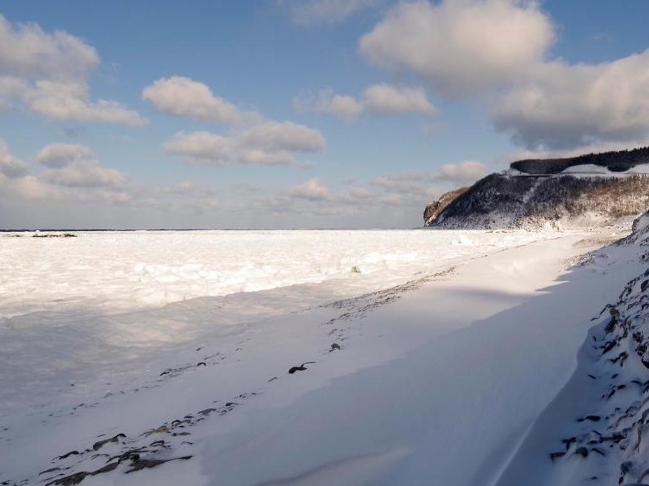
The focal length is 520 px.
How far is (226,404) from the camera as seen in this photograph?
5.16 metres

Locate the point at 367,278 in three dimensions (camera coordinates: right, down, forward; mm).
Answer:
(1468, 1077, 15984)

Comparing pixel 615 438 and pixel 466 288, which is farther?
pixel 466 288

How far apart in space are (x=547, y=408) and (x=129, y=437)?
361 centimetres

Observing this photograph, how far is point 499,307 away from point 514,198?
2097 inches

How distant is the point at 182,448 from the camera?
4.13m

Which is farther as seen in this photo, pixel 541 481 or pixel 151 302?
pixel 151 302

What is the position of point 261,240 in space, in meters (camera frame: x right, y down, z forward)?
(-4.55, -0.29, 44.52)

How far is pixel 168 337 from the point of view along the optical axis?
9.85m

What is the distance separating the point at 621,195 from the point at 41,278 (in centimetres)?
4842

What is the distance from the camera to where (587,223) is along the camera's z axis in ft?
151

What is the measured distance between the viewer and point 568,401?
10.3 ft

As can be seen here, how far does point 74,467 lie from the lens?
450 cm

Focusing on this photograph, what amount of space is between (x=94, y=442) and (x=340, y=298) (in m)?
7.46

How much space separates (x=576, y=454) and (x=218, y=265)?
1798cm

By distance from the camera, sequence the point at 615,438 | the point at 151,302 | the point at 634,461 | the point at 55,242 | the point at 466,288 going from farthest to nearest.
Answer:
the point at 55,242 → the point at 151,302 → the point at 466,288 → the point at 615,438 → the point at 634,461

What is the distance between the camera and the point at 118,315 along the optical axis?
11501mm

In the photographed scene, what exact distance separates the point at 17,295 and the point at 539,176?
54.5 m

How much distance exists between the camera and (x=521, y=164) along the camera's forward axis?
219ft

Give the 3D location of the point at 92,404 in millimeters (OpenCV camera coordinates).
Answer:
(-2500, 1825, 6616)

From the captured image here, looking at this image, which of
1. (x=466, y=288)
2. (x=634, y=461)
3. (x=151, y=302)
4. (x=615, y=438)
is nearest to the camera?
(x=634, y=461)

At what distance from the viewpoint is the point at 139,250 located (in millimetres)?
31422
